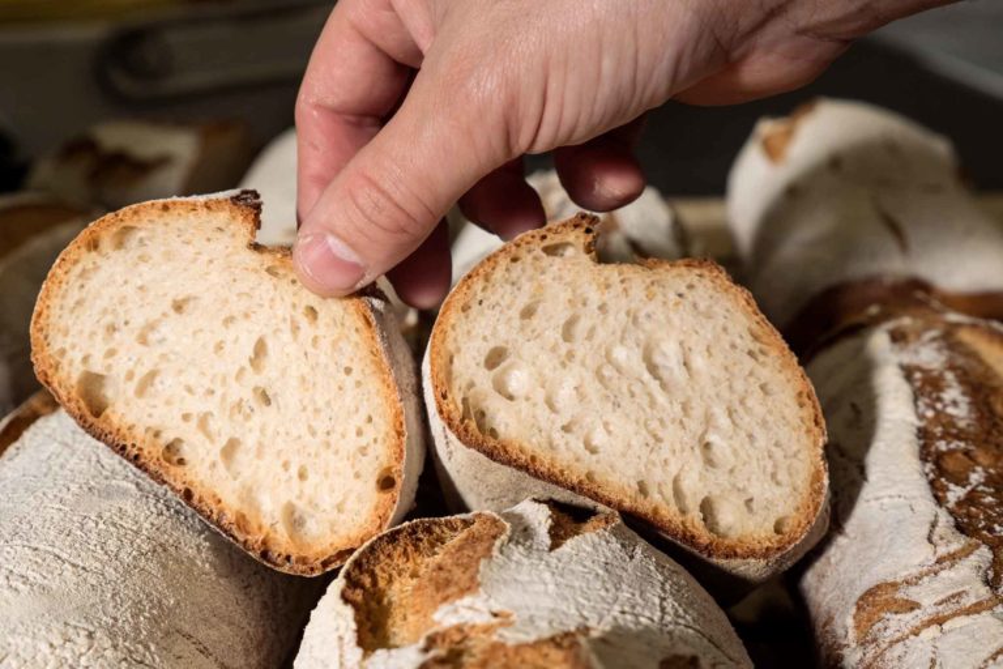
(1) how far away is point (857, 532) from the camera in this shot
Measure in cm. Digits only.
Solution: 39.2
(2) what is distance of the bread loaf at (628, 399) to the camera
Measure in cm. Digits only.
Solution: 36.8
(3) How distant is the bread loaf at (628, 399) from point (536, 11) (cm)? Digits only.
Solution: 9.9
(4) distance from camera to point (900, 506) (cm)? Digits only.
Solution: 38.8
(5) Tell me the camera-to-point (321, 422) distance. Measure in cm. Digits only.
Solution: 36.9
